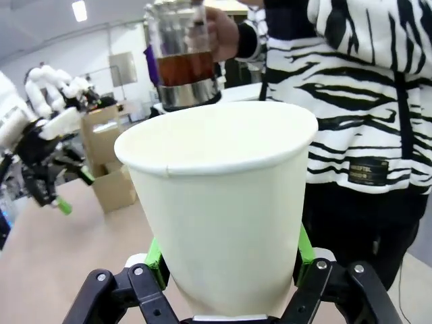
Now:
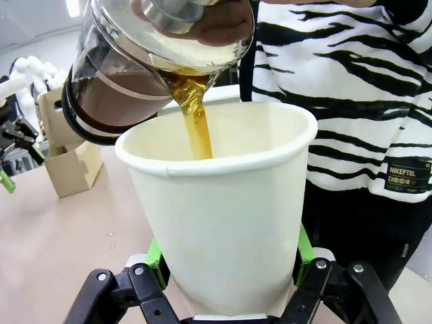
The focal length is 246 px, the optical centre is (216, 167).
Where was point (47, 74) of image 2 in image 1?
[62, 82]
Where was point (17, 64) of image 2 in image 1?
[32, 74]
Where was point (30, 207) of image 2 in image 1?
[76, 222]
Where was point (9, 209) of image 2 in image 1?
[54, 224]
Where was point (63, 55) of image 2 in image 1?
[73, 59]
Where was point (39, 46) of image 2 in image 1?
[48, 51]
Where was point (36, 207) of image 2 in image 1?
[83, 222]
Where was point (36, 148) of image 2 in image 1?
[85, 171]
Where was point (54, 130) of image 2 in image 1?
[95, 151]
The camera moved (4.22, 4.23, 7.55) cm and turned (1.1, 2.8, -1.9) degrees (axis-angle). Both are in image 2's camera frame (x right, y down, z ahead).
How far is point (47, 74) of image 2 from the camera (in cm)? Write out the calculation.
Same point in image 1: (62, 82)
Lens distortion: too large to triangulate
Depth ≈ 175.5 cm
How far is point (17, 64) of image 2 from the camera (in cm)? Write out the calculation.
Same point in image 1: (32, 74)
Lens distortion: too large to triangulate
Depth ≈ 135.4 cm
